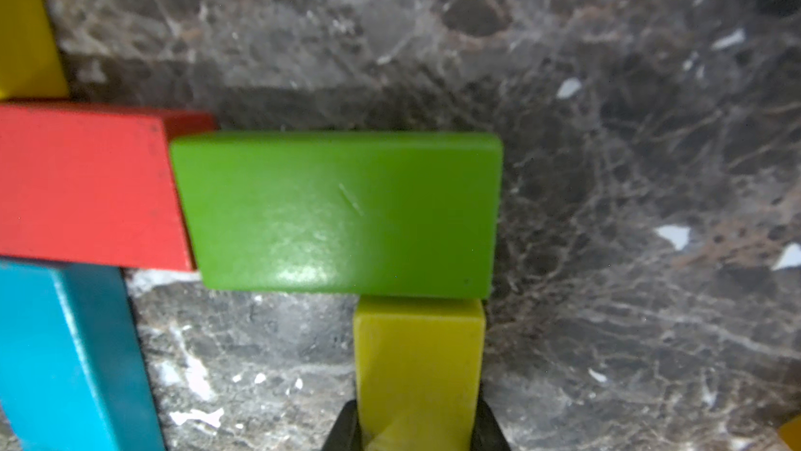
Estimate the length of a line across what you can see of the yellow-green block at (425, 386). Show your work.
Real size ≈ 2.8 cm
Endpoints: (357, 385), (478, 388)
Size in the image = √((478 - 357)² + (388 - 385)²) = 121 px
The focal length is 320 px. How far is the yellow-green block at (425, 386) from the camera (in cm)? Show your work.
Distance = focal length × real size / size in the image = 320 × 2.8 / 121 = 7.4 cm
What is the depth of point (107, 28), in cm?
6.6
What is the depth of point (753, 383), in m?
0.087
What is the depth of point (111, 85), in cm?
7.0
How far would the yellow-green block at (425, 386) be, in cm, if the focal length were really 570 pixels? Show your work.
Distance = focal length × real size / size in the image = 570 × 2.8 / 121 = 13.2 cm
